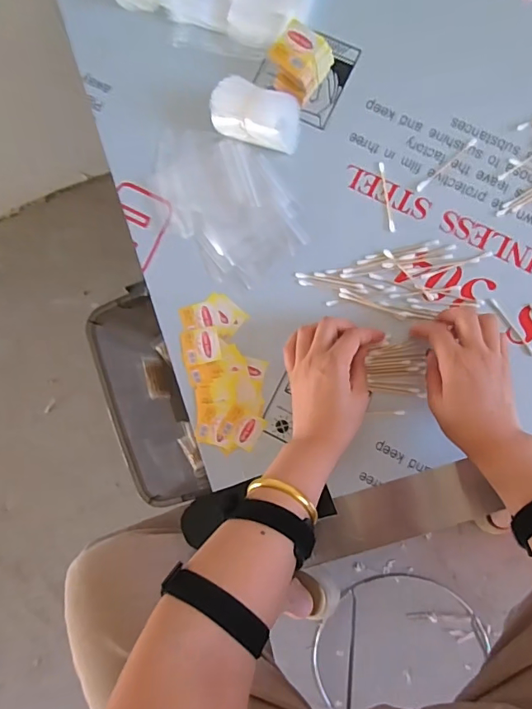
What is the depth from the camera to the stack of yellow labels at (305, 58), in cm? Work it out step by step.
Edge pixels: (317, 33), (277, 90)
Physical size across the view ≈ 7.0 cm
Size in the image = √((317 − 277)² + (90 − 33)²) = 70 px
Focal length ≈ 470 px
Distance from the camera = focal length × physical size / size in the image = 470 × 7.0 / 70 = 47.0 cm
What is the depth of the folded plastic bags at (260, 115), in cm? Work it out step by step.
Edge pixels: (209, 99), (299, 129)
Physical size across the view ≈ 9.7 cm
Size in the image = √((299 − 209)² + (129 − 99)²) = 95 px
Distance from the camera = focal length × physical size / size in the image = 470 × 9.7 / 95 = 48.0 cm
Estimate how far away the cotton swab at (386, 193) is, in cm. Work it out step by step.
Edge pixels: (379, 162), (392, 233)
Physical size across the view ≈ 7.5 cm
Size in the image = √((392 − 379)² + (233 − 162)²) = 72 px
Distance from the camera = focal length × physical size / size in the image = 470 × 7.5 / 72 = 49.0 cm
